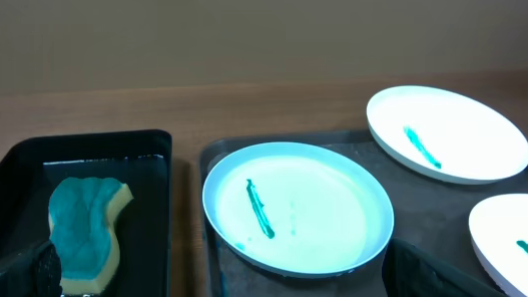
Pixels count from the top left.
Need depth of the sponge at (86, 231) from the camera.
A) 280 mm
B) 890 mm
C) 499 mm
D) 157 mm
A) 280 mm
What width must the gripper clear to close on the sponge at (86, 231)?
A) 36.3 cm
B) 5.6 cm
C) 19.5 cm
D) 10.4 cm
B) 5.6 cm
